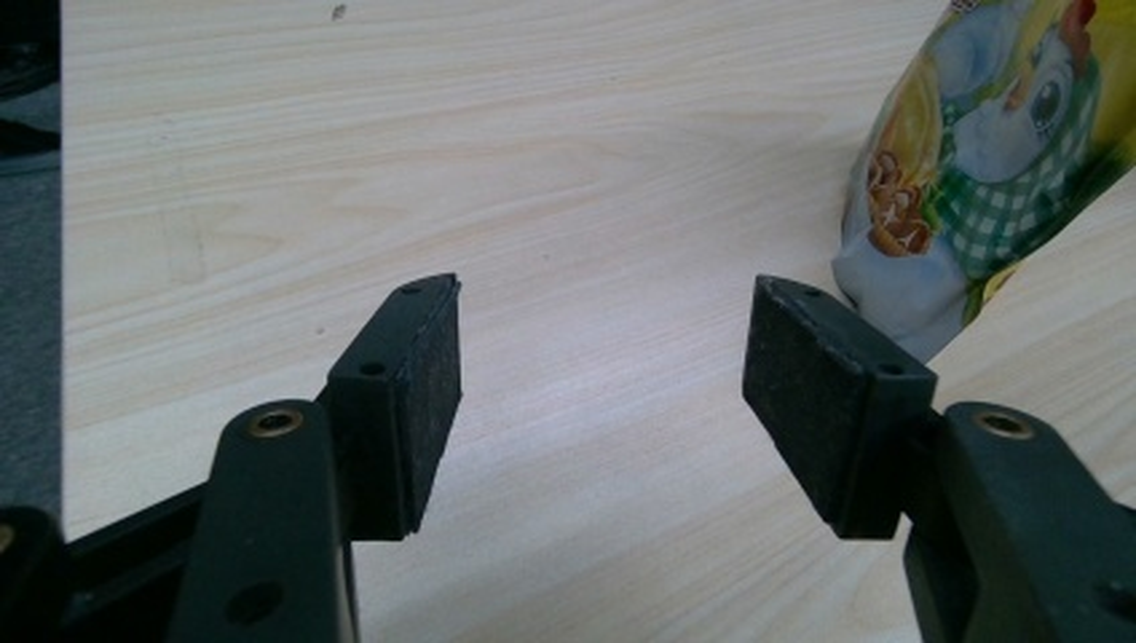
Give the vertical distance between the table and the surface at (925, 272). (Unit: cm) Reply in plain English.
Its height is 3.7 cm.

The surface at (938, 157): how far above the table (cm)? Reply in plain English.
Its height is 5.2 cm.

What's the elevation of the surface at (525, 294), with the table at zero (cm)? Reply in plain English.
It's 0.0 cm up.

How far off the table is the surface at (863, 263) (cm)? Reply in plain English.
Its height is 1.7 cm.

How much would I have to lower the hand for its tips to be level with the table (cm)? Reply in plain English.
The tips are 5.6 cm up.

